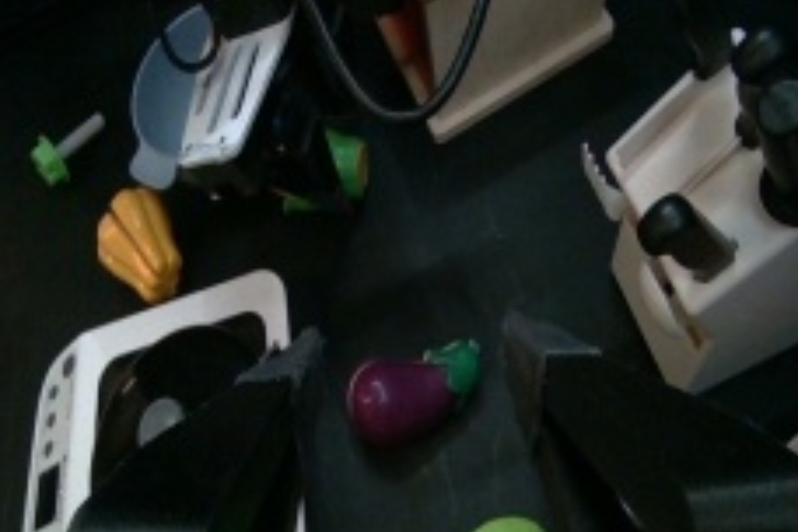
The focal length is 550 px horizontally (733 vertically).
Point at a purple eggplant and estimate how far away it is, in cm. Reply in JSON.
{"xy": [390, 400], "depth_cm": 30.4}
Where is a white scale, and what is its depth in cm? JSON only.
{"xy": [64, 425], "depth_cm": 33.7}
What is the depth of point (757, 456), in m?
0.078
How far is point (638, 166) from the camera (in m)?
0.246
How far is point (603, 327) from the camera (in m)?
0.329
